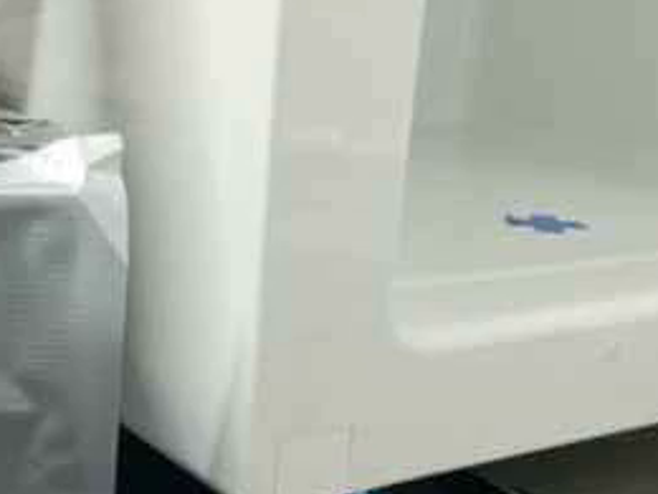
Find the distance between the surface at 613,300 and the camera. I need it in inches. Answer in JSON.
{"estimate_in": 10.7}
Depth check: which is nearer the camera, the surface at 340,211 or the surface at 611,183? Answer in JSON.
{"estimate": "surface at 340,211"}
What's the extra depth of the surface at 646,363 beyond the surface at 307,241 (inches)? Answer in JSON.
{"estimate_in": 2.5}
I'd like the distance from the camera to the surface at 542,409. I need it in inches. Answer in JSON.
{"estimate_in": 10.2}
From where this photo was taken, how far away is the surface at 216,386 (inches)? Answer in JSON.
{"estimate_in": 8.6}
